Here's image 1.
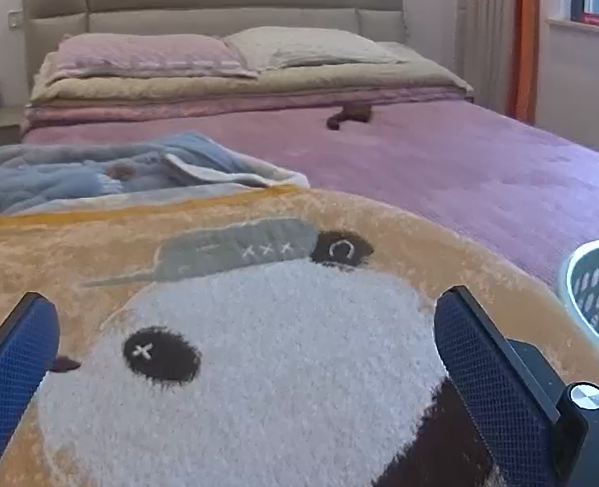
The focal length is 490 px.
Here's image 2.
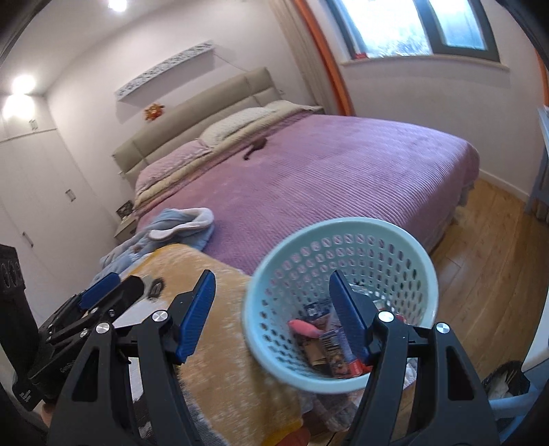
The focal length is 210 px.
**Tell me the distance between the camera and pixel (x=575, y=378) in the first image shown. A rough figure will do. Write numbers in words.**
eleven inches

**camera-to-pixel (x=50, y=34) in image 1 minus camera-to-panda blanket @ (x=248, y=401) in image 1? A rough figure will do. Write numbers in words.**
fifty-eight inches

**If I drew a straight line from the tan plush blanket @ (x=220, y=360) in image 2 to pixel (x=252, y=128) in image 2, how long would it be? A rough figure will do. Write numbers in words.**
sixty-five inches

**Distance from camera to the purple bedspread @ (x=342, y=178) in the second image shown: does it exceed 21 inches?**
yes

